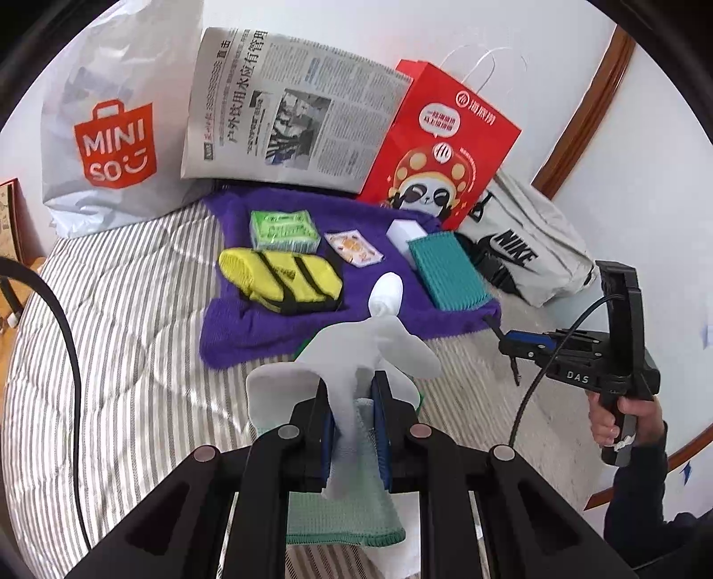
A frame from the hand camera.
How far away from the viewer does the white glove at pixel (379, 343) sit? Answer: 12.2 centimeters
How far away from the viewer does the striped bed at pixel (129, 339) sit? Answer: 17.4 centimeters
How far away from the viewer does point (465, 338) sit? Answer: 33.4 centimeters
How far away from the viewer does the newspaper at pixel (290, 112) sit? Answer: 26.2 centimeters
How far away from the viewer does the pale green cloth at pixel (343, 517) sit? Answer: 7.9 centimeters
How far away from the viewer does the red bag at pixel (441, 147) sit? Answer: 35.6 centimeters
